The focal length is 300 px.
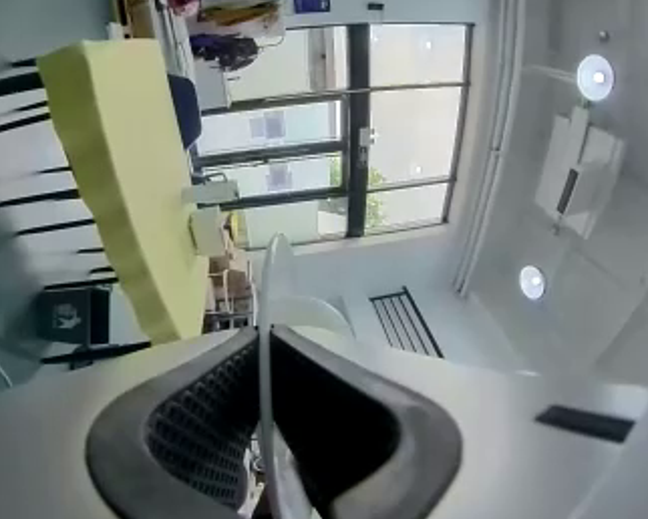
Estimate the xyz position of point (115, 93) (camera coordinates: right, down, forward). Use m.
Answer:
(-0.504, -0.391, 0.553)

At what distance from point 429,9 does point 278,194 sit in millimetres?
3451

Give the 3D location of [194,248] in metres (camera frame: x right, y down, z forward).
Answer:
(-0.573, -0.033, 1.286)

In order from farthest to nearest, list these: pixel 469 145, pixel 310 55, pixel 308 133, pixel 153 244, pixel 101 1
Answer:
1. pixel 469 145
2. pixel 308 133
3. pixel 310 55
4. pixel 101 1
5. pixel 153 244

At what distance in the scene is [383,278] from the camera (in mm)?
6058

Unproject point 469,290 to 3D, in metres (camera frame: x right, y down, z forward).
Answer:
(2.989, 0.712, 6.350)

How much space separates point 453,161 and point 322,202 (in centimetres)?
241.1

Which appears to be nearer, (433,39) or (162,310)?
(162,310)

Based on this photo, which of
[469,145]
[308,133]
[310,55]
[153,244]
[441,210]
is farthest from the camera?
[441,210]

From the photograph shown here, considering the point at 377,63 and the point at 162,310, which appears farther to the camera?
the point at 377,63

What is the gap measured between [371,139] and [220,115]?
7.395 feet

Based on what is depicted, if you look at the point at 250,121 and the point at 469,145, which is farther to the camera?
the point at 469,145

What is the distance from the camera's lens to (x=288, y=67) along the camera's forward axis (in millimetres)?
3426

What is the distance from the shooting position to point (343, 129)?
13.730 feet

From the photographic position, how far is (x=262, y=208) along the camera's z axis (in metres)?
4.739

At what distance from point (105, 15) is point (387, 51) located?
3534 millimetres

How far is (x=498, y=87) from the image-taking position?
3.804 m

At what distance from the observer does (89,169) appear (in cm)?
54.7

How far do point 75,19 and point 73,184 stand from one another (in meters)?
1.087

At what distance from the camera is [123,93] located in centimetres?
59.5

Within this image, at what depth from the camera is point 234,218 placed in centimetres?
461.3

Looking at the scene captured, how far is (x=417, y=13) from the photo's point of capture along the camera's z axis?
314.3 centimetres

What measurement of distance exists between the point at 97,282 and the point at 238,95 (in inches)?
129.07
